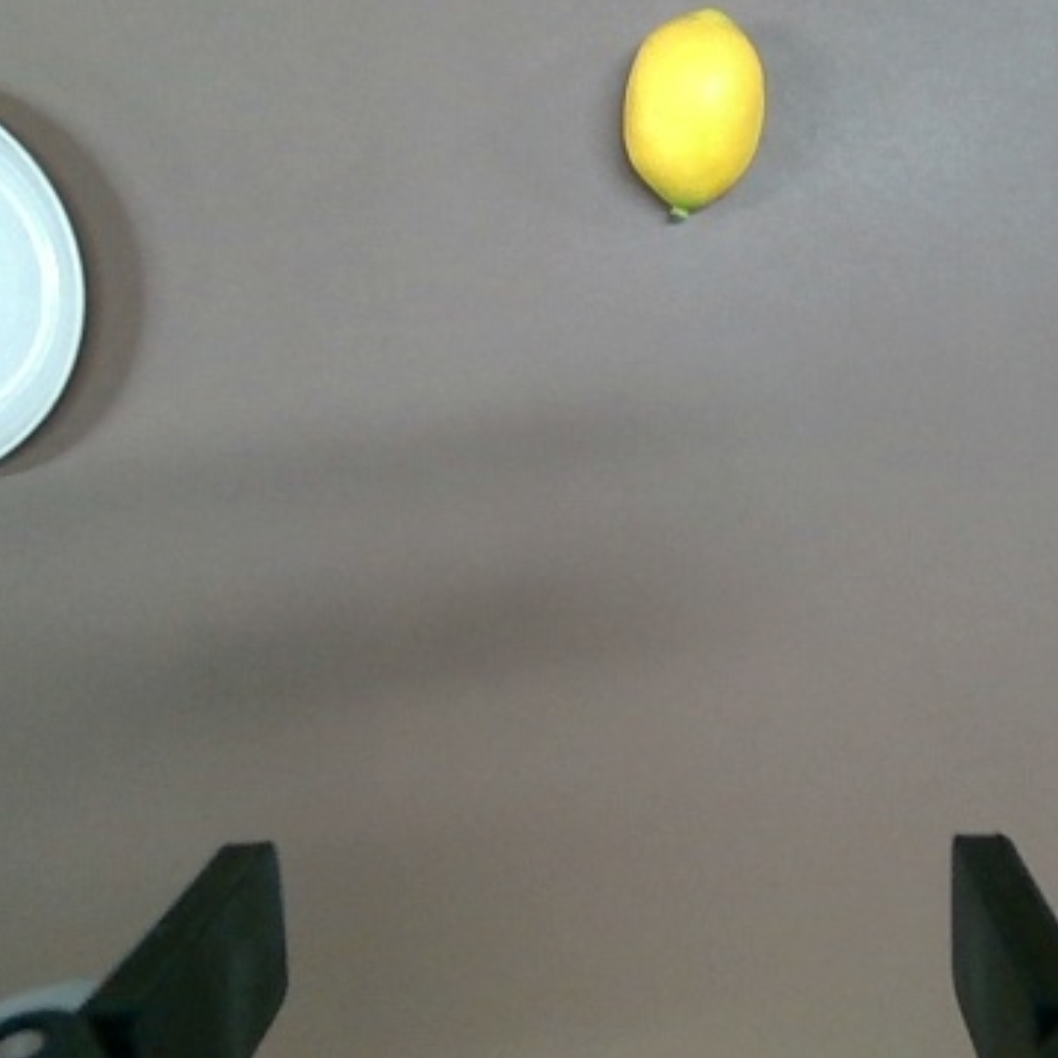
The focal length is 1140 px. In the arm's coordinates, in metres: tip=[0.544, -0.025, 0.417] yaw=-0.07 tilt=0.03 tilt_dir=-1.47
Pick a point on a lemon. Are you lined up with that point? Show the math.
Lemon: at (697, 80)
Spot straight below the gripper: (661, 440)
Gap right in the image ~ 0.020 m
Gap up in the image ~ 0.168 m
Image right, in the arm's axes = (cos(yaw), sin(yaw)) = (cos(-0.07), sin(-0.07)) = (0.998, -0.070)
Image up, in the arm's axes = (-sin(yaw), cos(yaw)) = (0.070, 0.998)
Move = gap right * image right + gap up * image up = 0.020 * (0.998, -0.070) + 0.168 * (0.070, 0.998) = (0.032, 0.166) m
Goal = tip + move = (0.544, -0.025) + (0.032, 0.166) = (0.576, 0.141) m
Distance to move = sqrt(0.032**2 + 0.166**2) = 0.169 m
Lined up (within 0.02 m)? 0.169 >= 0.02, so no
